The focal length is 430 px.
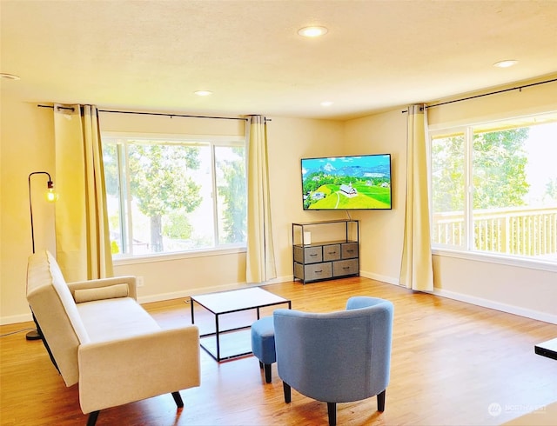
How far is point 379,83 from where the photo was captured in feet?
13.7

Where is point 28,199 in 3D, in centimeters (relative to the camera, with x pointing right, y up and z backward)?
(-277, 15, -471)

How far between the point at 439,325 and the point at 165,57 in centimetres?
347

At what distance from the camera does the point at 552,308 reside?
415 centimetres

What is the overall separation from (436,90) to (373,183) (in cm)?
162

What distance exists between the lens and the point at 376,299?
2.81 m

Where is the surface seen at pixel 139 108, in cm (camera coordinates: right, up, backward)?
(-167, 126, -513)

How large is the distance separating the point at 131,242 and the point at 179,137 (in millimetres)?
1469

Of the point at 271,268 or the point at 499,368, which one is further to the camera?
the point at 271,268

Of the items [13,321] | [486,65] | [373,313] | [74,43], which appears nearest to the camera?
[373,313]

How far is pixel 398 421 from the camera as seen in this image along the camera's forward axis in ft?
8.21

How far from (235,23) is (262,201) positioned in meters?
3.57

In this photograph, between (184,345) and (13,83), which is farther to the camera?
(13,83)

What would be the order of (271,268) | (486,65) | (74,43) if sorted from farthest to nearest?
1. (271,268)
2. (486,65)
3. (74,43)

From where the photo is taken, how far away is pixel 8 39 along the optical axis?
2.68 meters

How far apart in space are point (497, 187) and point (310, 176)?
251 cm

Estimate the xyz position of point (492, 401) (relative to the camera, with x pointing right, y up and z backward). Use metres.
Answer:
(1.36, -1.20, -2.71)

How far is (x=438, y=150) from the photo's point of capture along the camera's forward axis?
212 inches

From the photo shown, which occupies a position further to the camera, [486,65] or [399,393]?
[486,65]

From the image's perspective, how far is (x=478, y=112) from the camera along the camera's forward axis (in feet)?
15.7

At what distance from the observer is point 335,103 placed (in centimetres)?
518

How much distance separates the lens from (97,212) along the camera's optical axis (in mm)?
4891

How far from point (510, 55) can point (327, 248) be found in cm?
362
